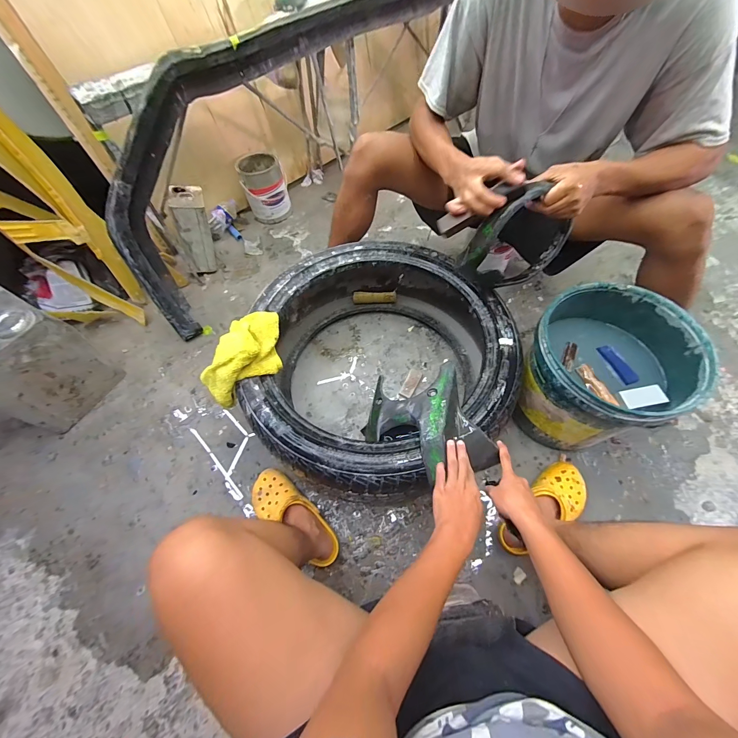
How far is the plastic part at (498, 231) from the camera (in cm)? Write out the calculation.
Edges: (463, 270), (552, 183)
Physical size: about 27.1 cm
Apparent size = sqrt((552 - 463)^2 + (270 - 183)^2) = 124 px
Focal length: about 320 px
Distance = focal length * physical size / apparent size = 320 * 27.1 / 124 = 69.9 cm
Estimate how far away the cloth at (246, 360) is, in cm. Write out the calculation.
Edges: (201, 381), (279, 321)
Physical size: about 22.1 cm
Apparent size = sqrt((279 - 201)^2 + (381 - 321)^2) = 98 px
Distance = focal length * physical size / apparent size = 320 * 22.1 / 98 = 72.2 cm
